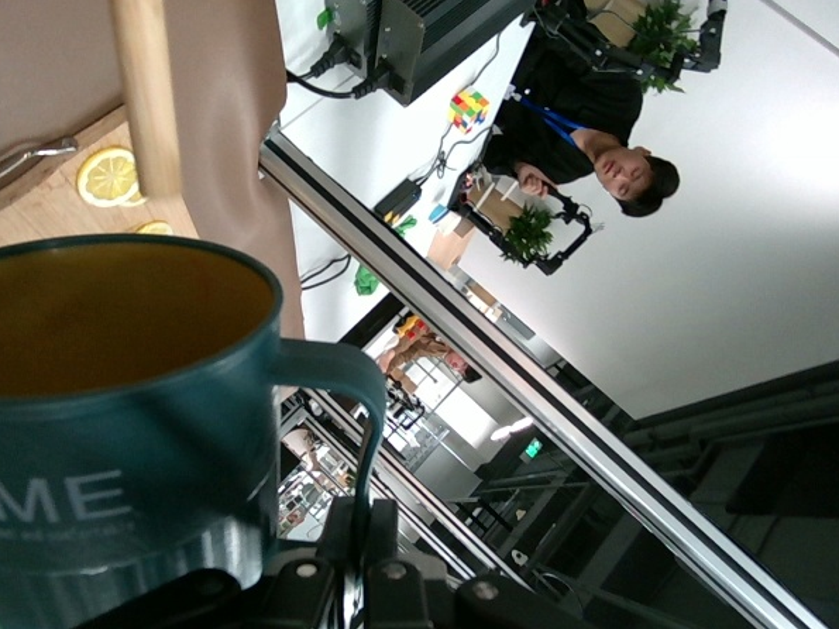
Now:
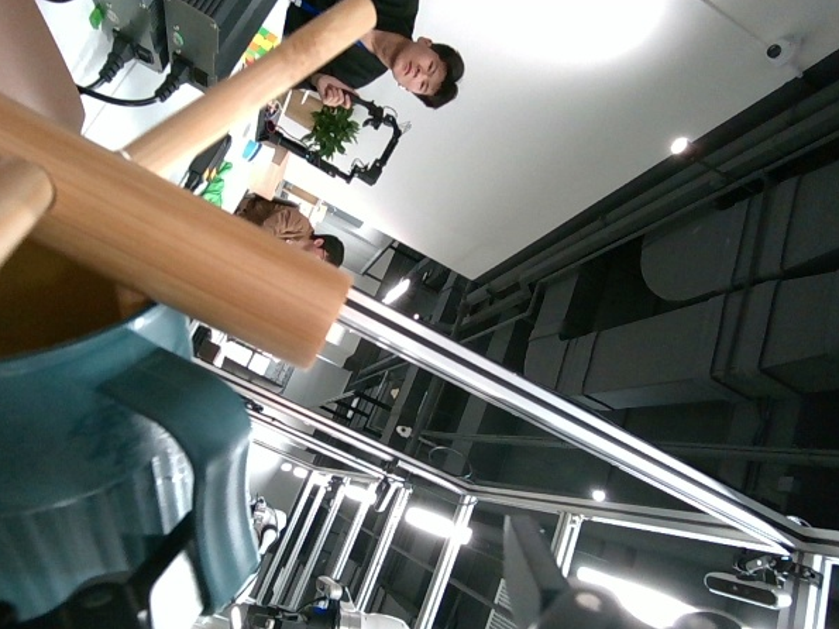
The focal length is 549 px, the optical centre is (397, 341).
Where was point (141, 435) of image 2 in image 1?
moved
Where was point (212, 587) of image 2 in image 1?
moved
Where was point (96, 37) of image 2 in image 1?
[319, 37]
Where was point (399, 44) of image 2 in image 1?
[611, 146]
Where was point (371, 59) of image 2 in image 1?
[580, 158]
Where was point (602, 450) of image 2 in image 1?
[765, 617]
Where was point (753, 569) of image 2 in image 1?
out of view
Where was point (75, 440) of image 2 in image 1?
moved
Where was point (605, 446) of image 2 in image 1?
[770, 613]
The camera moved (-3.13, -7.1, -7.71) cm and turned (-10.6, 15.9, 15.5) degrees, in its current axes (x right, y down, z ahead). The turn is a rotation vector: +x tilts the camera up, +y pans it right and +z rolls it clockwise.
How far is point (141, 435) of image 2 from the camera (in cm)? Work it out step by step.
In image 1: it moved, so can't triangulate
Estimated depth ~ 11.6 cm
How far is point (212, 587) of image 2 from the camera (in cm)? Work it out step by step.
In image 1: it moved, so can't triangulate
Estimated depth ~ 12.7 cm
